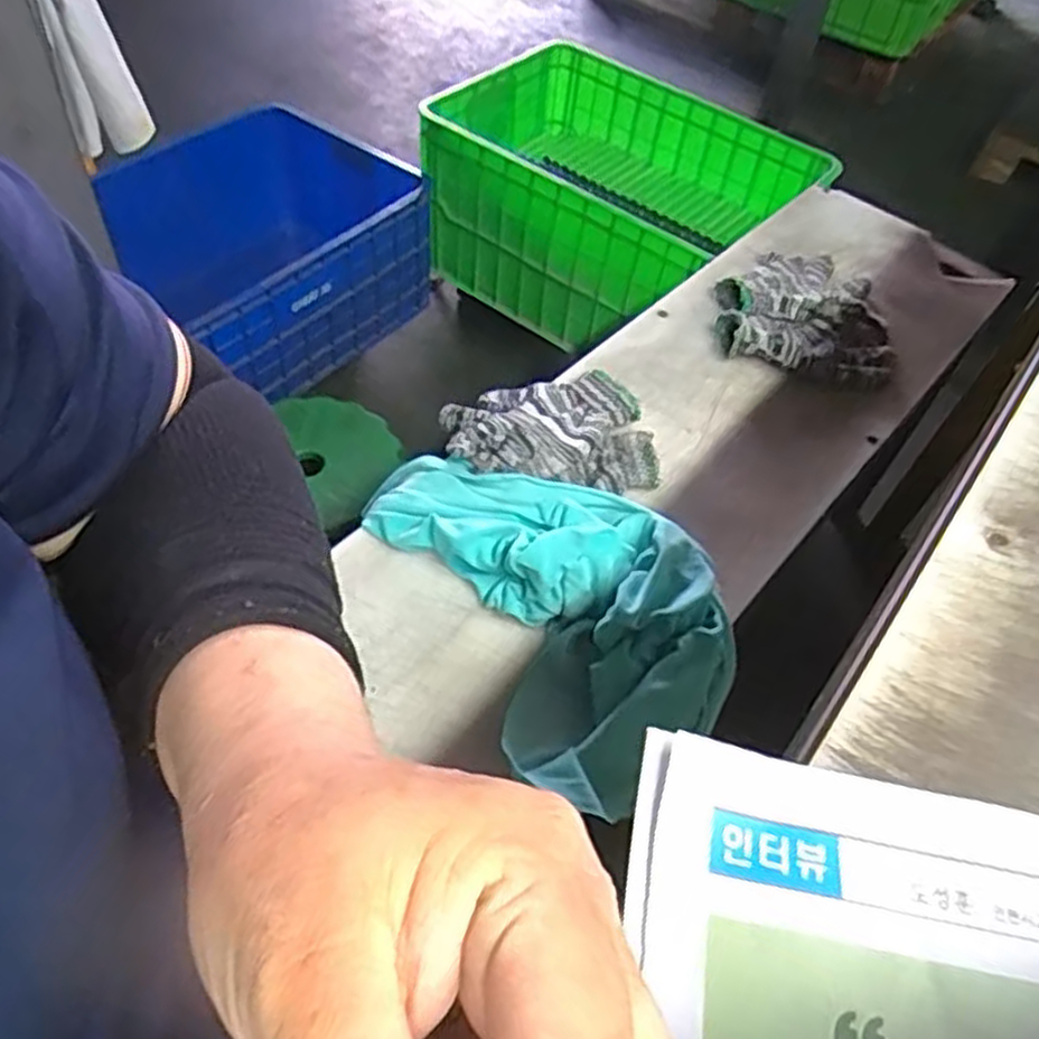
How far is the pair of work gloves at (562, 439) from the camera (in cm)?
82.4
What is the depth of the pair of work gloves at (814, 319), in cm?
98.8
